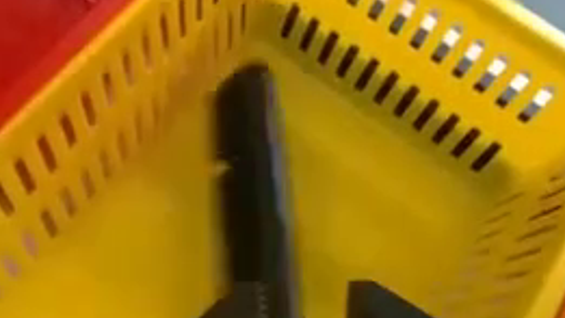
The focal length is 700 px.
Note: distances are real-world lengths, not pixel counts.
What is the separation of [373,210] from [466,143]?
35mm

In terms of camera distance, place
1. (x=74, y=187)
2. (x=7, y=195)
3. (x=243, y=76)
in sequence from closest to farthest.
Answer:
(x=7, y=195) → (x=74, y=187) → (x=243, y=76)

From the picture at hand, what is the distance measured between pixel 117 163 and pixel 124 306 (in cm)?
3.8

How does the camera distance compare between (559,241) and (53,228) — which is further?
(53,228)

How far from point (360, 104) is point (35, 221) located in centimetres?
10.4

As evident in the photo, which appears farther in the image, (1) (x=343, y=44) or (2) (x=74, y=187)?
(1) (x=343, y=44)

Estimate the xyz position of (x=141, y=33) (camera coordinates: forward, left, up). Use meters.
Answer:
(0.162, 0.033, 0.029)

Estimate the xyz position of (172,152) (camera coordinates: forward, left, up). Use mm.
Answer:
(200, 32, 2)

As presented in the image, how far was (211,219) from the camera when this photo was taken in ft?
0.637

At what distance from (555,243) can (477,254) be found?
44 millimetres

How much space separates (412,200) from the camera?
0.688 feet

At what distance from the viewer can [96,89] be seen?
6.18 inches

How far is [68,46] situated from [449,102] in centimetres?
10.7

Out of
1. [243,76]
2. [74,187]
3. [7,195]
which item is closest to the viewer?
[7,195]

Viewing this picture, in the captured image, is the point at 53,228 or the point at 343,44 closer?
the point at 53,228

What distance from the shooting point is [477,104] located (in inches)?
7.76

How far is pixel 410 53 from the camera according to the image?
0.647ft

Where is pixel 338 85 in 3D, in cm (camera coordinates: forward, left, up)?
(21.8, -1.7, 2.2)

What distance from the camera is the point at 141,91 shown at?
0.580 feet

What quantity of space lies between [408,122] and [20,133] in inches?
4.59

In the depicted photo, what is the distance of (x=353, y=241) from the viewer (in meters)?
0.201

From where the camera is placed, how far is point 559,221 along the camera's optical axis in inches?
6.35

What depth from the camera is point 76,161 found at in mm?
167
